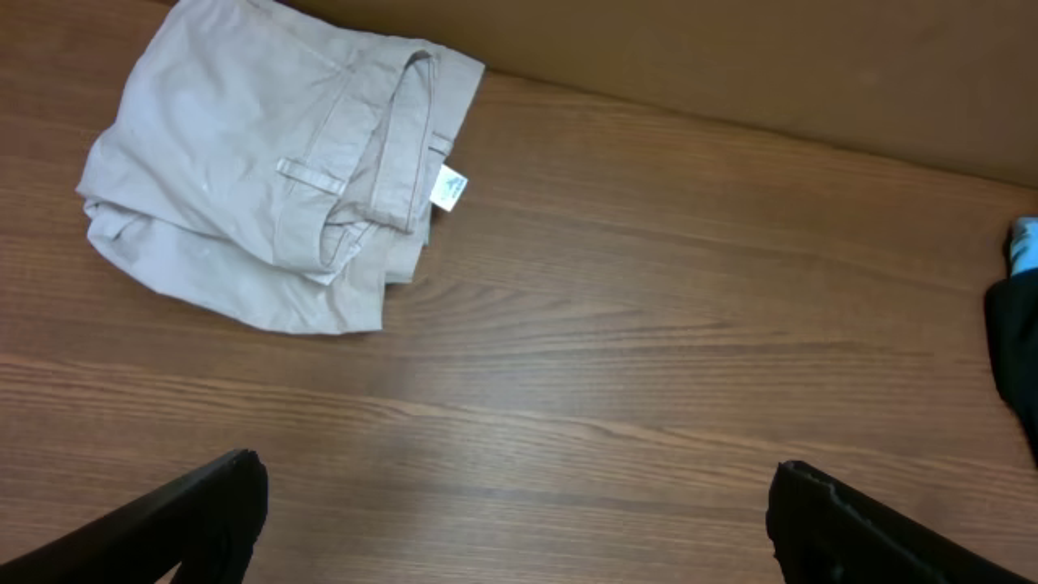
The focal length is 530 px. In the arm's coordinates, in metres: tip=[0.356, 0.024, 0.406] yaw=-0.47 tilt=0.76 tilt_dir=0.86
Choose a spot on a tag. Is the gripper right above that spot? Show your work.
Tag: pixel (448, 187)
Spot straight below the gripper: (421, 449)
Gap right in the image ≈ 0.009 m
Gap up in the image ≈ 0.237 m
Image right, in the arm's axes = (cos(yaw), sin(yaw)) = (cos(-0.47), sin(-0.47)) = (0.892, -0.453)
Image up, in the arm's axes = (-sin(yaw), cos(yaw)) = (0.453, 0.892)
Move = gap right × image right + gap up × image up = 0.009 × (0.892, -0.453) + 0.237 × (0.453, 0.892) = (0.115, 0.207) m
New position = tip + move = (0.356, 0.024) + (0.115, 0.207) = (0.471, 0.231) m
Length of the move = √(0.115² + 0.207²) = 0.237 m
Lined up (within 0.02 m)? 0.237 ≥ 0.02, so no
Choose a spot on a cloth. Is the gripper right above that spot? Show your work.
Cloth: pixel (265, 161)
Spot straight below the gripper: (421, 449)
Gap right in the image ≈ -0.142 m
Gap up in the image ≈ 0.222 m
Image right, in the arm's axes = (cos(yaw), sin(yaw)) = (cos(-0.47), sin(-0.47)) = (0.892, -0.453)
Image up, in the arm's axes = (-sin(yaw), cos(yaw)) = (0.453, 0.892)
Move = gap right × image right + gap up × image up = -0.142 × (0.892, -0.453) + 0.222 × (0.453, 0.892) = (-0.026, 0.262) m
New position = tip + move = (0.356, 0.024) + (-0.026, 0.262) = (0.330, 0.286) m
Length of the move = √((-0.026)² + 0.262²) = 0.263 m
Lined up (within 0.02 m)? 0.263 ≥ 0.02, so no
